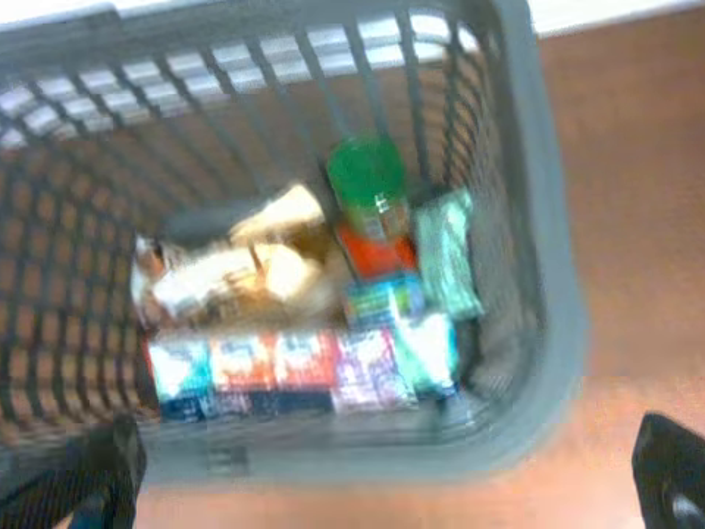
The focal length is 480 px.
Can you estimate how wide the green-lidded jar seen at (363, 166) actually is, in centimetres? 6.1 centimetres
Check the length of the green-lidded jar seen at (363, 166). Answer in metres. 0.093 metres, roughly.
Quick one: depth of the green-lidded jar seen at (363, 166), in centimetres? I'd estimate 43.5 centimetres.
